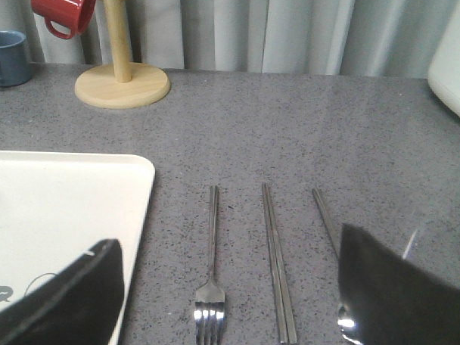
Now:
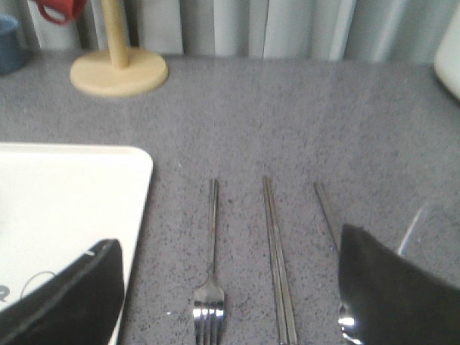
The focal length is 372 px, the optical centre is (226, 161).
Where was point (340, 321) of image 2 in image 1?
[339, 322]
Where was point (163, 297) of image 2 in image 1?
[164, 298]
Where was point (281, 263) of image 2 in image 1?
[281, 266]
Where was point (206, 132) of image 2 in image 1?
[207, 142]
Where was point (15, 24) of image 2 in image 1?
[22, 39]
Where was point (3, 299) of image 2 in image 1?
[6, 299]
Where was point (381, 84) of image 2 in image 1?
[377, 97]
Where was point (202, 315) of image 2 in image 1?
[203, 315]
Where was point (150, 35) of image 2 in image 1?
[152, 51]
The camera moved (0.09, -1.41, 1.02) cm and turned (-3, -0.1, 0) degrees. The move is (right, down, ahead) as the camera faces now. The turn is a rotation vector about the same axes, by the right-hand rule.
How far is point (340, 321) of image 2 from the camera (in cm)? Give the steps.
In image 1: (339, 322)
Lens distortion: small
Without the rotation = (339, 322) rotated by (3, 0.1, 0) degrees = (337, 299)
Disparity in y = 299 - 321 = -22 px
Pixels from centre = 299 - 161 = 138 px
Depth = (focal length × move down - pixels from centre × move ahead) / disparity = (372 × (-1.41) - 138 × 1.02) / (-22) = (-524.52 - 140.76) / (-22) = -665.28 / (-22) = 30.2 cm
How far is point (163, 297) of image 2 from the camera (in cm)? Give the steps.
In image 1: (164, 298)
Lens distortion: small
Without the rotation = (164, 298) rotated by (3, 0.1, 0) degrees = (166, 276)
Disparity in y = 276 - 297 = -21 px
Pixels from centre = 276 - 161 = 115 px
Depth = (focal length × move down - pixels from centre × move ahead) / disparity = (372 × (-1.41) - 115 × 1.02) / (-21) = (-524.52 - 117.3) / (-21) = -641.82 / (-21) = 30.6 cm
